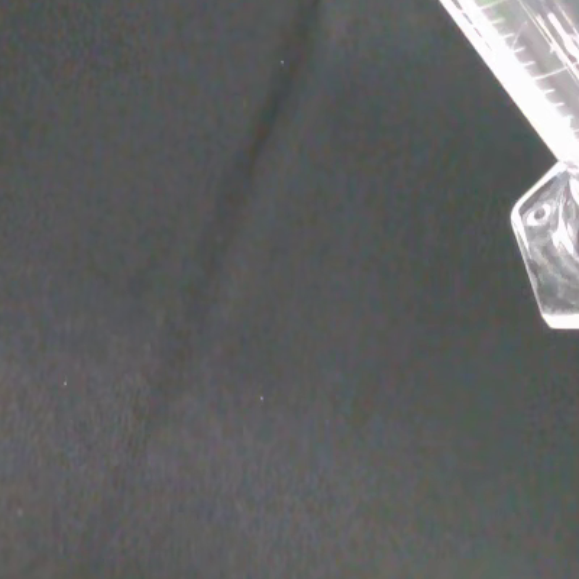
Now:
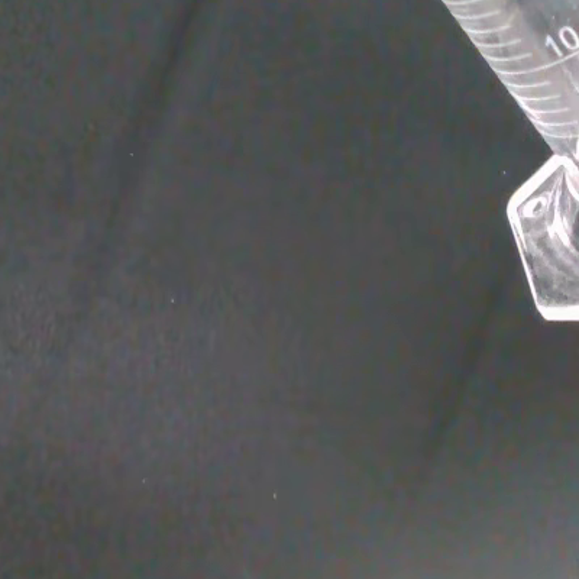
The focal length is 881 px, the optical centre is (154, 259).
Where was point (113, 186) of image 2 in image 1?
[197, 272]
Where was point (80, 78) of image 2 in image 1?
[163, 160]
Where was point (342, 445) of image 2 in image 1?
[458, 572]
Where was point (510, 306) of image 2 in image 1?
out of view
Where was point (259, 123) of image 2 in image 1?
[357, 210]
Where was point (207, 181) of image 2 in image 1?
[300, 270]
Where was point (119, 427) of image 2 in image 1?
[201, 537]
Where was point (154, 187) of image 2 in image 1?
[241, 275]
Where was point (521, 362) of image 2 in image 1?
out of view
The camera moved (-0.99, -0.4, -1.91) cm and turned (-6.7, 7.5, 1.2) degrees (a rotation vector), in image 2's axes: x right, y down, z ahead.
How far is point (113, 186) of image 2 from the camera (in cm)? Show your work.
Same point in image 1: (197, 272)
Lens distortion: small
Corrected for the turn = (197, 272) rotated by (6.7, -7.5, -1.2) degrees = (80, 169)
Disparity in x = 80 - 113 = -33 px
Pixels from centre = 80 - 154 = -74 px
Depth = (focal length * move right - pixels from centre * move ahead) / disparity = (881 * (-0.99) - (-74) * (-1.91)) / (-33) = (-872.19 - 141.34) / (-33) = -1013.53 / (-33) = 30.7 cm
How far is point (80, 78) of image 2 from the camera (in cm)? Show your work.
Same point in image 1: (163, 160)
Lens distortion: small
Corrected for the turn = (163, 160) rotated by (6.7, -7.5, -1.2) degrees = (43, 54)
Disparity in x = 43 - 80 = -37 px
Pixels from centre = 43 - 154 = -111 px
Depth = (focal length * move right - pixels from centre * move ahead) / disparity = (881 * (-0.99) - (-111) * (-1.91)) / (-37) = (-872.19 - 212.01) / (-37) = -1084.2 / (-37) = 29.3 cm
